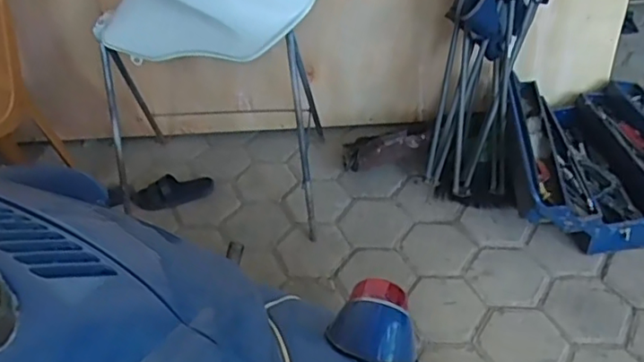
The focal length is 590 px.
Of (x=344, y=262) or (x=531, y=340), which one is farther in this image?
(x=344, y=262)

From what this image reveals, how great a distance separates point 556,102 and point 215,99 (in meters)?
1.17

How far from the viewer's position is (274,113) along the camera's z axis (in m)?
2.10

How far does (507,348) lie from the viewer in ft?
4.54

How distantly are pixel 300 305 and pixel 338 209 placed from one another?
78.3 centimetres

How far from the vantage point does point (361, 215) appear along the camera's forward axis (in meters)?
1.77

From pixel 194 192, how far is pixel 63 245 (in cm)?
147.4

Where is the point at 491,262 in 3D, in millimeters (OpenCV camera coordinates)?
(449, 216, 1571)

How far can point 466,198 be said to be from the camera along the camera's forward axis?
1725mm

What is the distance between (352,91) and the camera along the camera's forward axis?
201.0cm

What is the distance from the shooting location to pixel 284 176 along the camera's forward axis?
6.395ft

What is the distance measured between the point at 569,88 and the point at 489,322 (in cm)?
97.1

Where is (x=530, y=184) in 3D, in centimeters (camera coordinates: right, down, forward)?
(52.6, 0.8, 149.2)

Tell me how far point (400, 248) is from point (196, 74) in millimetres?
869

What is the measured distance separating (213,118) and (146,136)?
0.843 ft

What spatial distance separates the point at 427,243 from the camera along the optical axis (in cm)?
165.7

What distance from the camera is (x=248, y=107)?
2.08m

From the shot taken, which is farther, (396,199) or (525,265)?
(396,199)

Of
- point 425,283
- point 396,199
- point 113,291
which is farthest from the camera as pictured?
point 396,199

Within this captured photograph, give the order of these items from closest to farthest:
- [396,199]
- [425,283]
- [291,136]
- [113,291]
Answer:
1. [113,291]
2. [425,283]
3. [396,199]
4. [291,136]

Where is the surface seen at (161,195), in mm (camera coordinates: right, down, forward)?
(-517, 48, 1899)

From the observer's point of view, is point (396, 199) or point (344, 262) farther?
point (396, 199)

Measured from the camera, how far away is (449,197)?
5.753 feet
